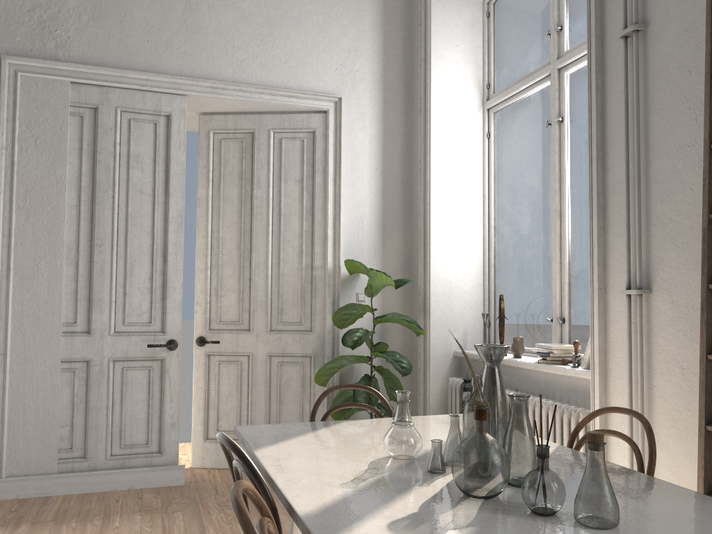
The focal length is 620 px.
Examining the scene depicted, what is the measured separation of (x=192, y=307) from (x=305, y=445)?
4402cm

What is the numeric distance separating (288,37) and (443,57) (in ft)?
4.00

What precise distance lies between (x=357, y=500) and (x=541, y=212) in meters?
3.07

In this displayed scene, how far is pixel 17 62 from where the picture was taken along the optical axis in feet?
13.6

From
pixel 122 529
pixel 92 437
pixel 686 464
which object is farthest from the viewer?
pixel 92 437

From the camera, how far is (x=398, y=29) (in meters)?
5.10

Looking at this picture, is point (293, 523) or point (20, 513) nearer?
point (293, 523)

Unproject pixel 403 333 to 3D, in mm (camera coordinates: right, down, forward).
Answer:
(386, 495, 4996)

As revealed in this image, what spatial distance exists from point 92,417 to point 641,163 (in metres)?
3.73

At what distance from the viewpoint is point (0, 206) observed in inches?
160

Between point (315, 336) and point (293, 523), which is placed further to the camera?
point (315, 336)

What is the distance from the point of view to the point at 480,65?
16.1 feet

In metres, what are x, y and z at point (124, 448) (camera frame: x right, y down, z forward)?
(-1.62, 1.24, 4.32)

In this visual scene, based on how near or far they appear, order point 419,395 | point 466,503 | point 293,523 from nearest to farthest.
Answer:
1. point 466,503
2. point 293,523
3. point 419,395

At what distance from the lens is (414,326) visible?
4509 millimetres

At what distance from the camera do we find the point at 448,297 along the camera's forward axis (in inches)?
186

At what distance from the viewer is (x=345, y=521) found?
57.3 inches

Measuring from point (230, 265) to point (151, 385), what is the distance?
3.60 ft

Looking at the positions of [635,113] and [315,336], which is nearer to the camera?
[635,113]

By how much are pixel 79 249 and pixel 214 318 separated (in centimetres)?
113

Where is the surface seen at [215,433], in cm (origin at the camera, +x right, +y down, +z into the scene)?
(-110, 126, 484)

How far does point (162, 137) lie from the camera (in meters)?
4.50

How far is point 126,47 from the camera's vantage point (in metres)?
4.41
